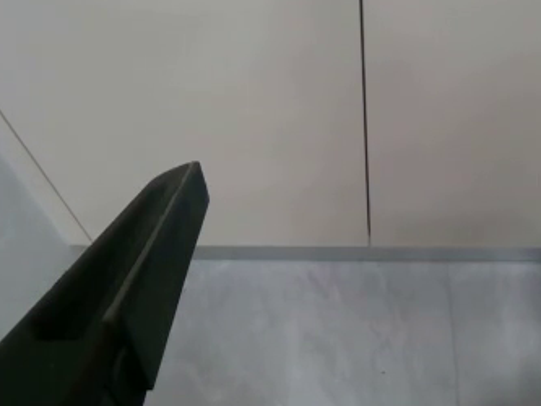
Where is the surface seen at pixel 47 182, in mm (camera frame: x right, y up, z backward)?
(-269, 25, -706)

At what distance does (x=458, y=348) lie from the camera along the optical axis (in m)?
0.71

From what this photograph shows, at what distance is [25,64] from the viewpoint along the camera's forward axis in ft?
1.86

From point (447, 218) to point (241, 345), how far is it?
1.127 feet

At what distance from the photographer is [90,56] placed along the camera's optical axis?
546 mm

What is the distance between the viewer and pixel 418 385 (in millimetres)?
691

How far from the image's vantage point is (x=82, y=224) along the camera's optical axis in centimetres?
76.4

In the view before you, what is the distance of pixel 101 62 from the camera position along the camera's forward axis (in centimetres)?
54.9

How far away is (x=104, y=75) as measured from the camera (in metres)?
0.56

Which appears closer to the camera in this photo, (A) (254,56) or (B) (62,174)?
(A) (254,56)

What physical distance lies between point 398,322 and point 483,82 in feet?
1.29

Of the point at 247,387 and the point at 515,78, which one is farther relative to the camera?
the point at 247,387

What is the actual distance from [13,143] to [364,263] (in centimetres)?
49.8

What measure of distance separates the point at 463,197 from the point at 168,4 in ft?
1.28

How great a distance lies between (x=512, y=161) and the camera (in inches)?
22.34

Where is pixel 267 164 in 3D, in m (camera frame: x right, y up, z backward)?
(-0.003, 0.045, -0.628)

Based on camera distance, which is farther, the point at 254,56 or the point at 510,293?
the point at 510,293
